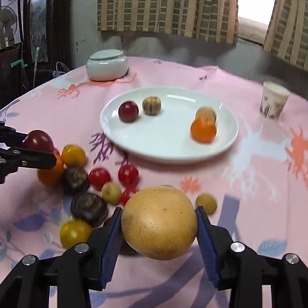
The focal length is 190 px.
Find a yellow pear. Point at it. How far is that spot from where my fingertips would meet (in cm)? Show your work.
Where the fingertips would meet: at (162, 216), depth ≈ 12.9 cm
Yellow pear: at (159, 223), depth ≈ 9.3 cm
Ahead = object depth - fingertip depth = 9.3 - 12.9 = -3.6 cm
Right of the fingertips ≈ -0.2 cm
Down from the fingertips ≈ -0.6 cm
Total distance = sqrt(ahead^2 + right^2 + down^2) = sqrt((-3.6)^2 + (-0.2)^2 + (-0.6)^2) = 3.7 cm
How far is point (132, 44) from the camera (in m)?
1.086
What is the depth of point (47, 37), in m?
1.044
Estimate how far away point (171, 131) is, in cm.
33.6
